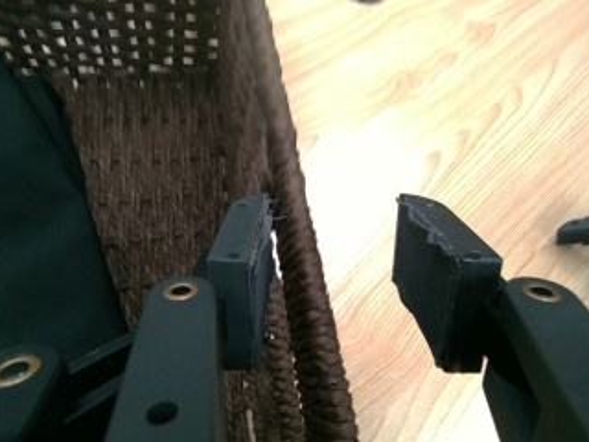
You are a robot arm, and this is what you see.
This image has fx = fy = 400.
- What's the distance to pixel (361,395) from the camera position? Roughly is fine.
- 216 mm
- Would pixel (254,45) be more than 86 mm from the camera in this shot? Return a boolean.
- True
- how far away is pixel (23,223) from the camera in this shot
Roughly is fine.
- 197 mm
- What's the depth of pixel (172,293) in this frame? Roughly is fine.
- 73 mm
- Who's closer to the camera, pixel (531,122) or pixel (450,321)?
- Pixel (450,321)
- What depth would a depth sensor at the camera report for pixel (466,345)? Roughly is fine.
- 79 mm
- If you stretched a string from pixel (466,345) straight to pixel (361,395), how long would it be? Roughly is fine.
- 153 mm
